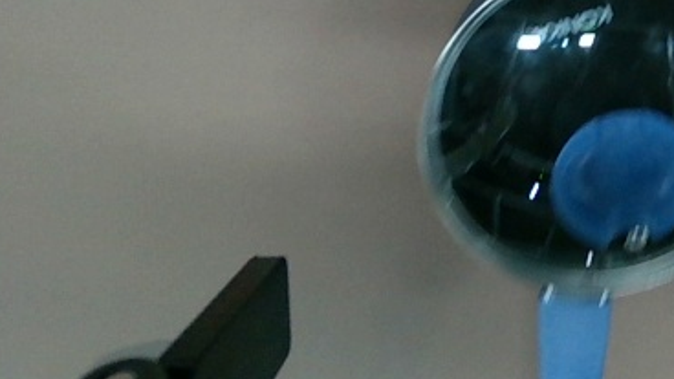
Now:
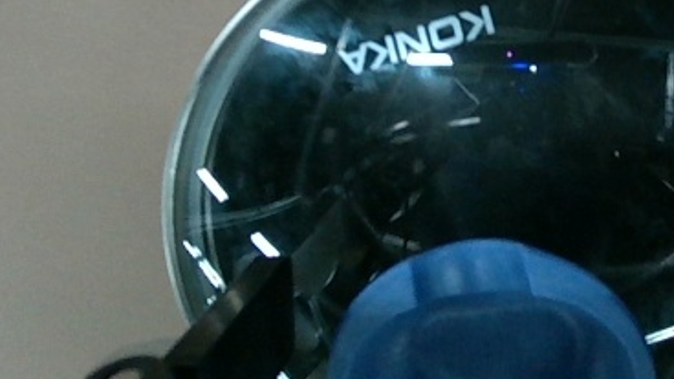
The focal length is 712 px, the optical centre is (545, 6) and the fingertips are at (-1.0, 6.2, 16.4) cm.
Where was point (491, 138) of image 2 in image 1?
[606, 76]
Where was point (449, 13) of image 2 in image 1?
[587, 10]
